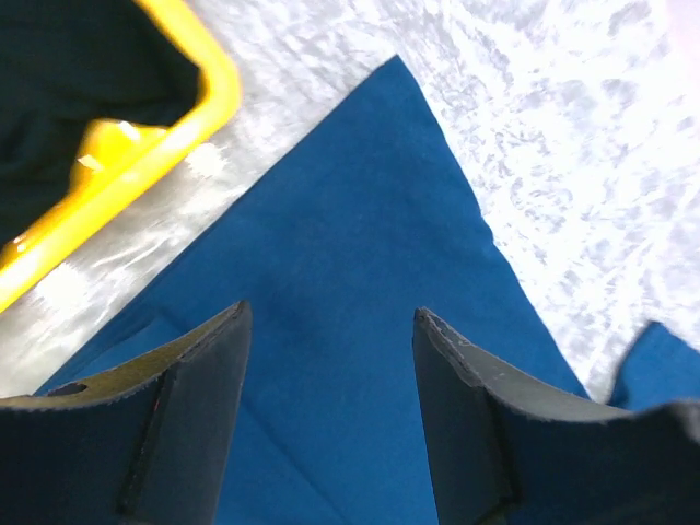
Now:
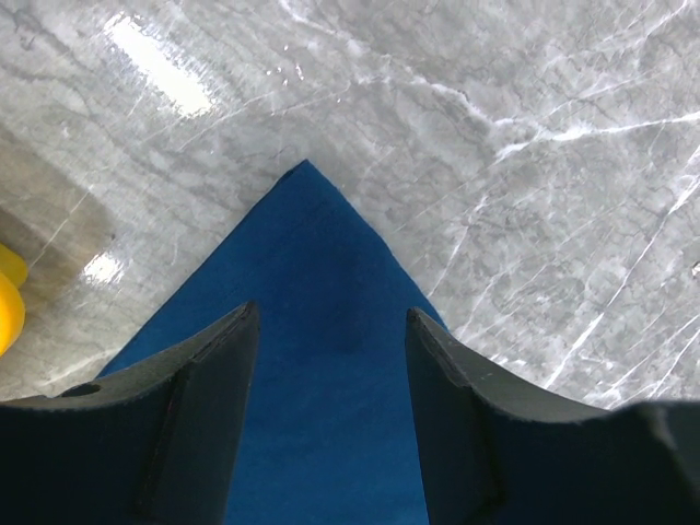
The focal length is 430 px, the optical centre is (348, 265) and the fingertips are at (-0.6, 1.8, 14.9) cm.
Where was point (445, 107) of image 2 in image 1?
[482, 40]
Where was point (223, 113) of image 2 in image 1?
[339, 16]
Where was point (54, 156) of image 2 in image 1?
[223, 27]
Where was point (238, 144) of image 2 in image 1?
[347, 41]
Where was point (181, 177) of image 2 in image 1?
[306, 59]
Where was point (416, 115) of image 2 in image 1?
[464, 42]
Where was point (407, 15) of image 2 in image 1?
out of view
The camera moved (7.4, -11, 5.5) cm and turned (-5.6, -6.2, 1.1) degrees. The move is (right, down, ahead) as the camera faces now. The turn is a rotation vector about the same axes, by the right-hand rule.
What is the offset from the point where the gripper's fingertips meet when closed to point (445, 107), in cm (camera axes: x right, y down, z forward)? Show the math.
In image 1: (482, 40)
Lens distortion: small
With the camera's turn undone = (482, 40) rotated by (5.6, 6.2, -1.1) degrees = (540, -31)
Disparity in y = -31 − 107 = -138 px
Pixels from centre = -31 − 265 = -296 px
Depth = (focal length × move down − pixels from centre × move ahead) / disparity = (430 × (-11) − (-296) × 5.5) / (-138) = (-4730 − (-1628)) / (-138) = -3102 / (-138) = 22.5 cm
Right of the camera = (x − centre x) × depth / focal length = (445 − 348) × 22.5 / 430 = 5.1 cm
Down from the camera = (y − centre y) × depth / focal length = (107 − 265) × 22.5 / 430 = -8.3 cm
From the fingertips = (right, down, depth) − fingertips = (5.1, -8.3, 22.5) − (-0.6, 1.8, 14.9) = (5.7, -10.1, 7.6) cm
If I closed now, would that point be between the fingertips? no
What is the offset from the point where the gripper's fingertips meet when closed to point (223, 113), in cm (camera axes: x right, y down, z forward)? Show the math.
In image 1: (339, 16)
Lens distortion: small
With the camera's turn undone = (339, 16) rotated by (5.6, 6.2, -1.1) degrees = (381, -45)
Disparity in x = 381 − 223 = 158 px
Pixels from centre = 381 − 348 = 33 px
Depth = (focal length × move right − pixels from centre × move ahead) / disparity = (430 × 7.4 − 33 × 5.5) / 158 = (3182 − 181.5) / 158 = 3000.5 / 158 = 19.0 cm
Right of the camera = (x − centre x) × depth / focal length = (223 − 348) × 19.0 / 430 = -5.5 cm
Down from the camera = (y − centre y) × depth / focal length = (113 − 265) × 19.0 / 430 = -6.7 cm
From the fingertips = (right, down, depth) − fingertips = (-5.5, -6.7, 19.0) − (-0.6, 1.8, 14.9) = (-4.9, -8.5, 4.1) cm
If I closed now, would that point be between the fingertips? no
